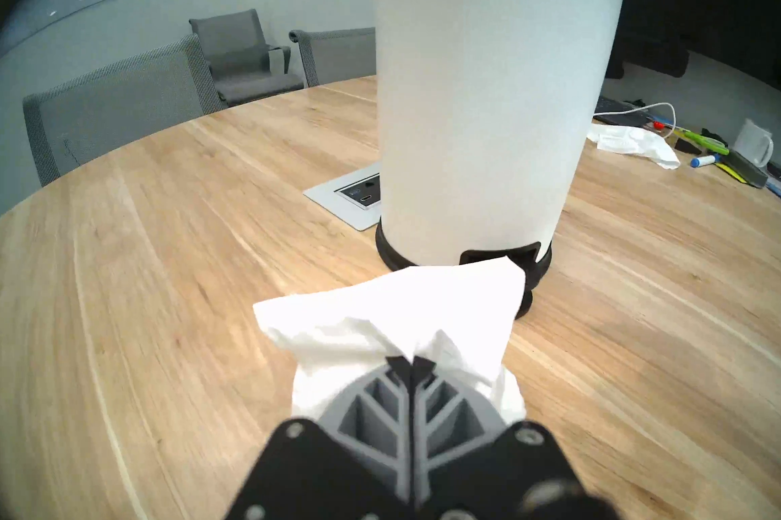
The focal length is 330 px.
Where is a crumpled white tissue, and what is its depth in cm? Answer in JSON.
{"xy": [395, 320], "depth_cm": 11.4}
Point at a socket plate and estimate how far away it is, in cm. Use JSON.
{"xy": [351, 198], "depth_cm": 40.3}
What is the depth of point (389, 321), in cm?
11.3
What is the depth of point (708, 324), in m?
0.269
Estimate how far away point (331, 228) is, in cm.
35.6
